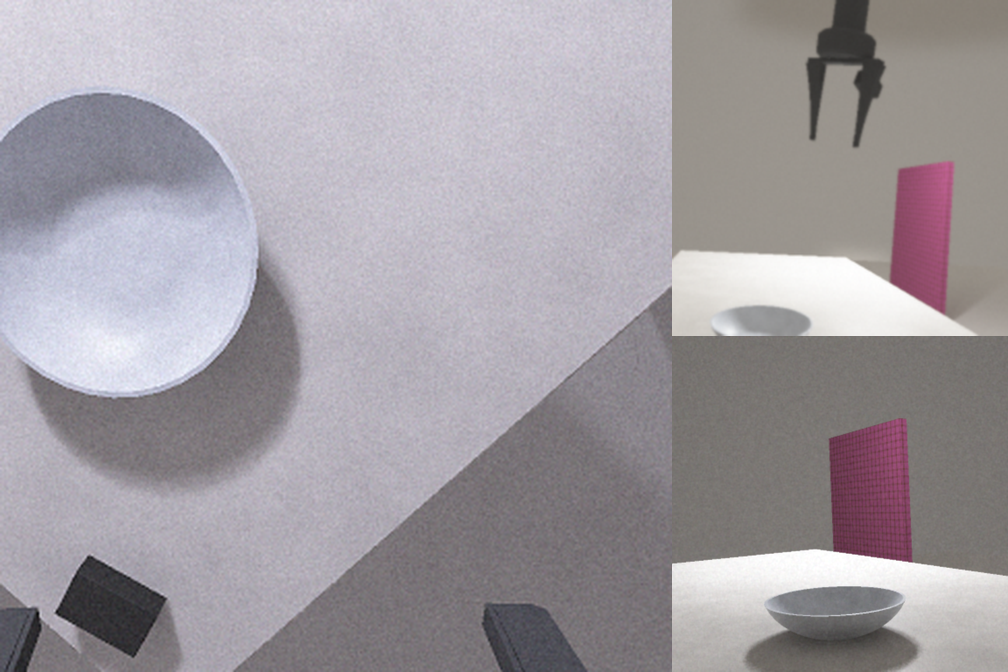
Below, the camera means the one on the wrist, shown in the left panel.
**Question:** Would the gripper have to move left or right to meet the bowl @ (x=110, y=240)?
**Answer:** left

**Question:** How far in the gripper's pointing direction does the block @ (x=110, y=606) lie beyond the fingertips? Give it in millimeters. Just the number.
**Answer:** 256

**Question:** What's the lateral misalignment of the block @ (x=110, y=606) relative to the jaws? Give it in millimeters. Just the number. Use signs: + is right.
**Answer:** -82

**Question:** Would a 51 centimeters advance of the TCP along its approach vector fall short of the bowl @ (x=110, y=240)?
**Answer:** No.

